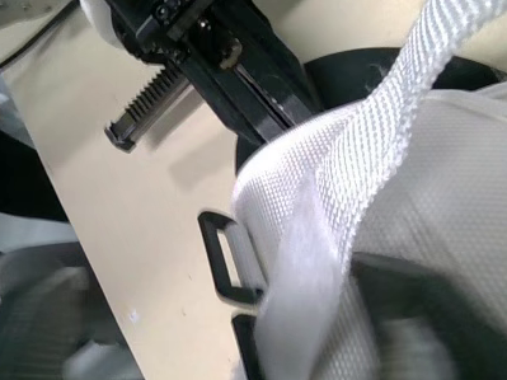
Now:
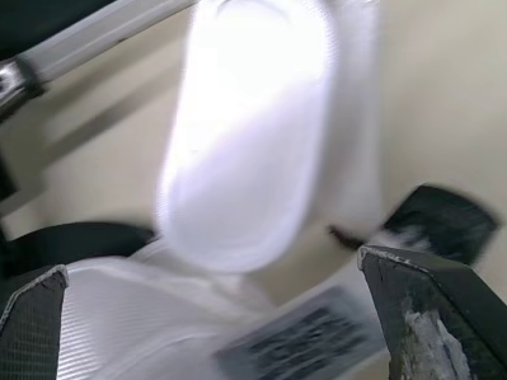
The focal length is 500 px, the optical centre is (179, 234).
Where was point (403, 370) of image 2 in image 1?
on the gripper
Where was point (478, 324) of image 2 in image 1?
on the gripper
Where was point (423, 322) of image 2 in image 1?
on the gripper
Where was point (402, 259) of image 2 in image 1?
on the gripper
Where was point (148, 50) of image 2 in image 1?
out of view
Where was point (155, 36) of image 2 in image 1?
out of view
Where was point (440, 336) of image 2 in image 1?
on the gripper
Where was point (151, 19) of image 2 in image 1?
out of view
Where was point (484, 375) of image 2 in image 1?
on the gripper
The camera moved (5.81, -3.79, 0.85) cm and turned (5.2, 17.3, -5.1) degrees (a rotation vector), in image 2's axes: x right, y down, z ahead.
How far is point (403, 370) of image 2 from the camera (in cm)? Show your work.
In image 1: it moves with the camera, so can't triangulate
Depth ≈ 8.7 cm
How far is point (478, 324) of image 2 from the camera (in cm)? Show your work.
In image 1: it moves with the camera, so can't triangulate
Depth ≈ 6.7 cm
